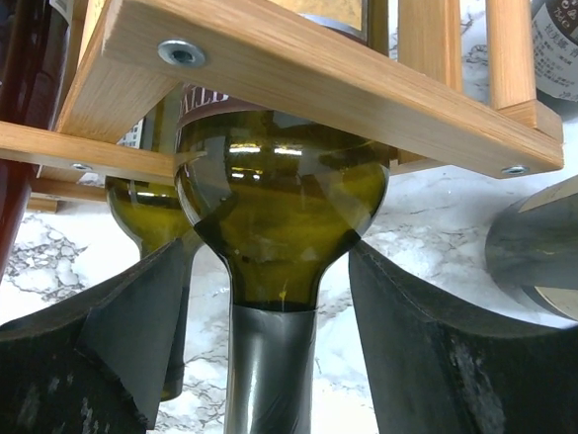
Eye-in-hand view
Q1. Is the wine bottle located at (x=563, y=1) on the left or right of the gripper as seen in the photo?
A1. right

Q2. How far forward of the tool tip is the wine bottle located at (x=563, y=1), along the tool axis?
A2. roughly 112 millimetres

